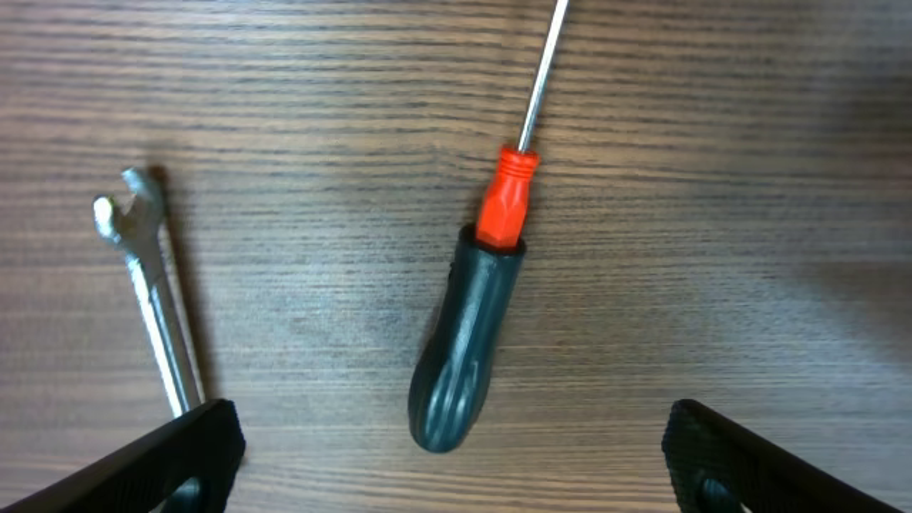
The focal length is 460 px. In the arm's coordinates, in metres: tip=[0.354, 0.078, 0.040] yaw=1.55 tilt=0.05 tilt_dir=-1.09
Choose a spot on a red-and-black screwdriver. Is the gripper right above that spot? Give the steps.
Red-and-black screwdriver: pixel (451, 378)
Going straight down, the gripper lands at: (459, 322)
Error right in the image ≈ -0.002 m
Error up in the image ≈ -0.019 m
Image right, in the arm's axes = (cos(yaw), sin(yaw)) = (cos(1.55), sin(1.55)) = (0.021, 1.000)
Image up, in the arm's axes = (-sin(yaw), cos(yaw)) = (-1.000, 0.021)
Move = error right × image right + error up × image up = -0.002 × (0.021, 1.000) + (-0.019) × (-1.000, 0.021) = (0.019, -0.002) m
Target = tip + move = (0.354, 0.078) + (0.019, -0.002) = (0.373, 0.076) m
Distance to move = √(0.019² + (-0.002)²) = 0.019 m
Lined up (within 0.02 m)? 0.019 < 0.02, so yes
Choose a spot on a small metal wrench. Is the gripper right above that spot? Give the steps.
Small metal wrench: pixel (128, 230)
Going straight down, the gripper lands at: (459, 322)
Error right in the image ≈ -0.083 m
Error up in the image ≈ 0.026 m
Image right, in the arm's axes = (cos(yaw), sin(yaw)) = (cos(1.55), sin(1.55)) = (0.021, 1.000)
Image up, in the arm's axes = (-sin(yaw), cos(yaw)) = (-1.000, 0.021)
Move = error right × image right + error up × image up = -0.083 × (0.021, 1.000) + 0.026 × (-1.000, 0.021) = (-0.028, -0.082) m
Target = tip + move = (0.354, 0.078) + (-0.028, -0.082) = (0.326, -0.004) m
Distance to move = √((-0.028)² + (-0.082)²) = 0.087 m
Lined up (within 0.02 m)? 0.087 ≥ 0.02, so no
